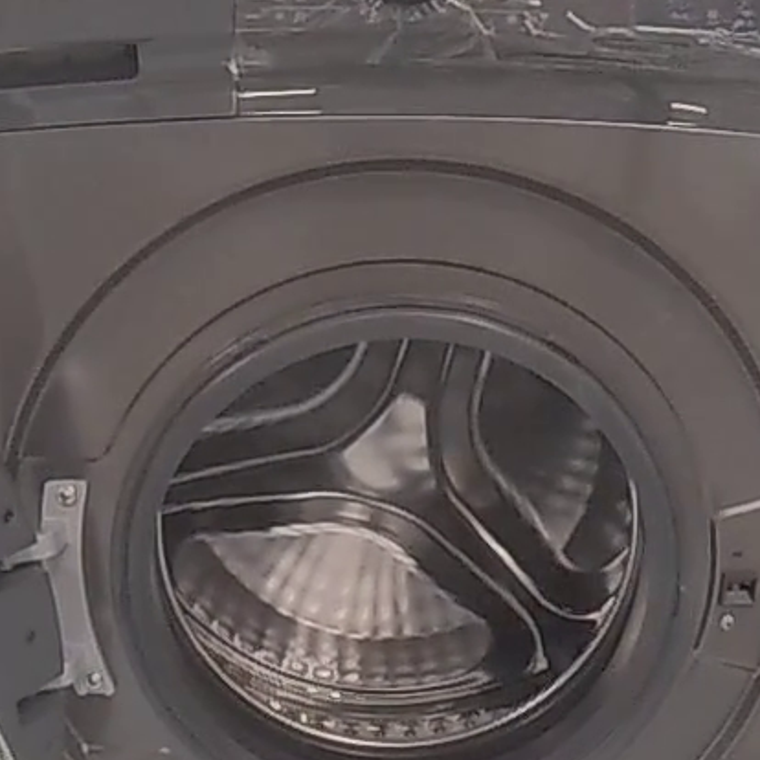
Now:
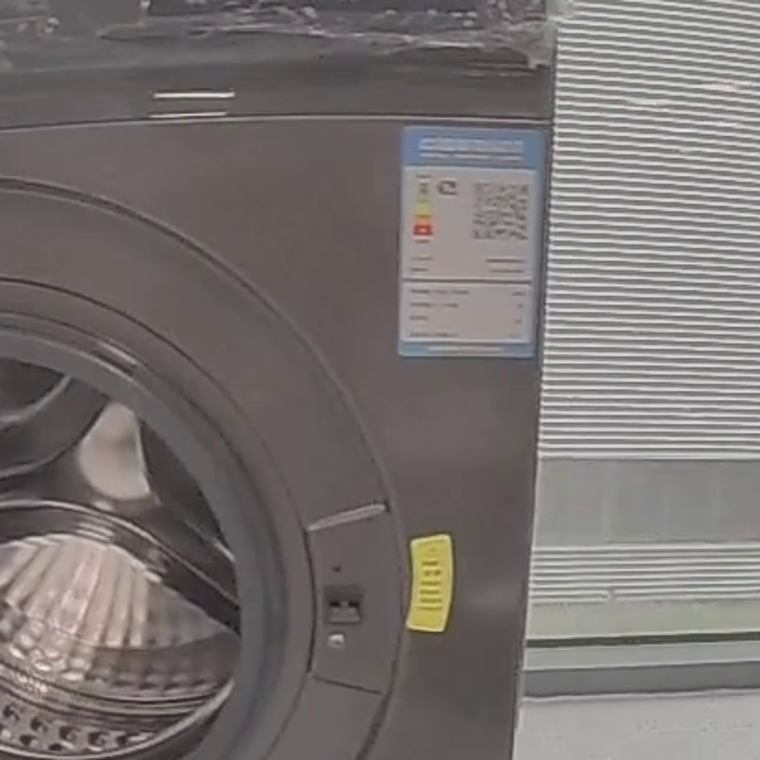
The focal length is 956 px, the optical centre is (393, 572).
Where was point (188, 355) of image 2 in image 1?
[630, 349]
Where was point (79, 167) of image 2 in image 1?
[553, 162]
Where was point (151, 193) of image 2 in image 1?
[619, 193]
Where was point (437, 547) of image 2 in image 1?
out of view
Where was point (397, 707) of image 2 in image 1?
out of view
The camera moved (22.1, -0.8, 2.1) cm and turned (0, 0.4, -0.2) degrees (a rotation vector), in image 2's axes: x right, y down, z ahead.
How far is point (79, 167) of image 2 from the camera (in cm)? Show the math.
In image 1: (553, 162)
Lens distortion: too large to triangulate
Depth by eye ≈ 41.4 cm
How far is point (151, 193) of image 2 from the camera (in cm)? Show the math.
In image 1: (619, 193)
Lens distortion: too large to triangulate
Depth by eye ≈ 42.2 cm
